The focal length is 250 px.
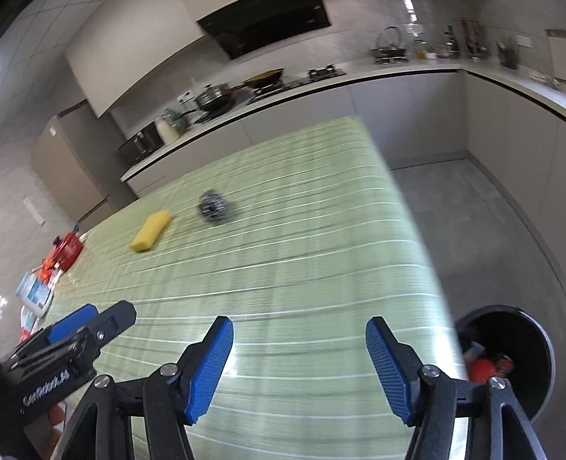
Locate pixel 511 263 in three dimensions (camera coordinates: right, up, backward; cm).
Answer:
(116.9, -13.5, -85.8)

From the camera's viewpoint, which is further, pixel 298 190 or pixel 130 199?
pixel 130 199

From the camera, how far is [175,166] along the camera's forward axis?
1879 millimetres

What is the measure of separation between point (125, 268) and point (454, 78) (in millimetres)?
1980

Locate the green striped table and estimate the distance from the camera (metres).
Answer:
(295, 285), 0.246 metres

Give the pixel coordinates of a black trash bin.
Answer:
[525,361]

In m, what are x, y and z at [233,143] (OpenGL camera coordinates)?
(-0.367, 0.640, -1.725)

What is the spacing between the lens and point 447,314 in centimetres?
17.2

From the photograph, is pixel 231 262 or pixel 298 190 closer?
pixel 231 262

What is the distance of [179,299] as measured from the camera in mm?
301

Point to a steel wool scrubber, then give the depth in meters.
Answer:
[211, 206], 0.383 meters

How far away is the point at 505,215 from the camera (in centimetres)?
105.2

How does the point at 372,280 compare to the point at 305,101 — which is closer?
the point at 372,280

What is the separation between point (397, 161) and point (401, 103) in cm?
46.5

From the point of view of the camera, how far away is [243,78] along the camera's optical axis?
6.042ft

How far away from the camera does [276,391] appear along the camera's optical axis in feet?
0.56

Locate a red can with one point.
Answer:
(68, 245)

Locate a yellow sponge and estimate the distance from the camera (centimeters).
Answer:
[151, 229], 46.0 centimeters

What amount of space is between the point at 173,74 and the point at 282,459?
8.364 ft

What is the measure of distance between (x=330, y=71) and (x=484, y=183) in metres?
1.34

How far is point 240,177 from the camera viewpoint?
0.50 m

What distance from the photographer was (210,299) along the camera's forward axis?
279mm
